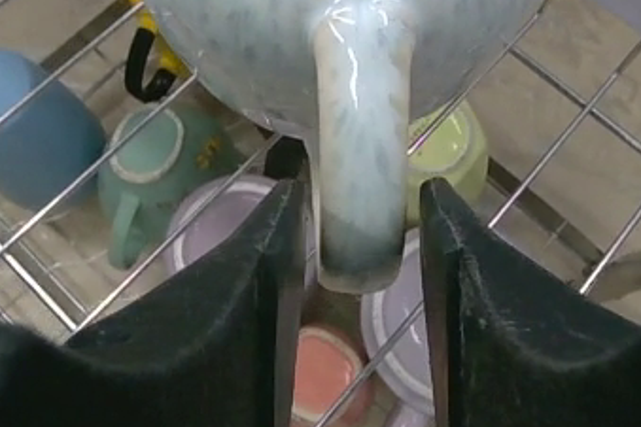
**Gripper fixed: must the cup move left to align with it? Format: JSON**
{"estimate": false}

**Will moving the gripper forward by 100 millimetres overshoot the cup at the fingertips? Format: JSON**
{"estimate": false}

